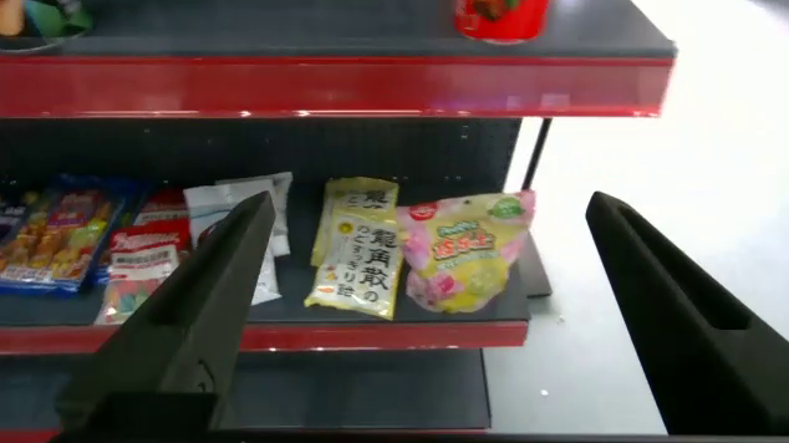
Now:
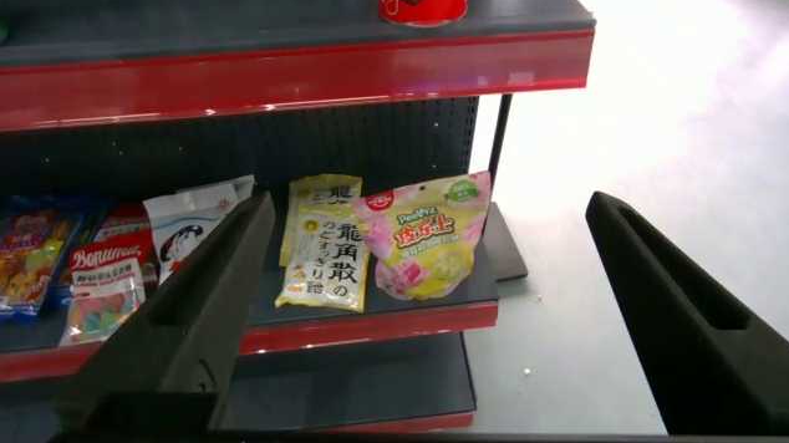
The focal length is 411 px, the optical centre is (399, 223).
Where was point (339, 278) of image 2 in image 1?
[370, 283]
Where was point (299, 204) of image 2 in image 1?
[334, 205]
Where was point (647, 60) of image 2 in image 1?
[691, 85]
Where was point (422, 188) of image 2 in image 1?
[467, 202]
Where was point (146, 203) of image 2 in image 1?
[186, 192]
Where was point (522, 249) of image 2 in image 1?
[548, 268]
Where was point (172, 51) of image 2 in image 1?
[250, 51]
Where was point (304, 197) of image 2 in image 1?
[339, 198]
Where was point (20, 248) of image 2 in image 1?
[65, 225]
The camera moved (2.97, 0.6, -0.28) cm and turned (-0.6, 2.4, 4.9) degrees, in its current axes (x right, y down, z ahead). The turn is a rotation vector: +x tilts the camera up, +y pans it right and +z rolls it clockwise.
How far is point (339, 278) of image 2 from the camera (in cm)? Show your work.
In image 1: (370, 283)
Lens distortion: small
Without the rotation = (370, 283) rotated by (0.6, -2.4, -4.9) degrees = (358, 282)
Shift in x = 358 - 339 = 19 px
Pixels from centre = 358 - 399 = -41 px
Depth = (focal length * move right - pixels from centre * move ahead) / shift = (411 * 2.97 - (-41) * (-0.28)) / 19 = (1220.67 - 11.48) / 19 = 1209.19 / 19 = 63.6 cm
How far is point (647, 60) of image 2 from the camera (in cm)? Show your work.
In image 1: (691, 85)
Lens distortion: small
Without the rotation = (691, 85) rotated by (0.6, -2.4, -4.9) degrees = (654, 61)
Shift in x = 654 - 647 = 7 px, too small to triangulate
Depth ~ 182.0 cm
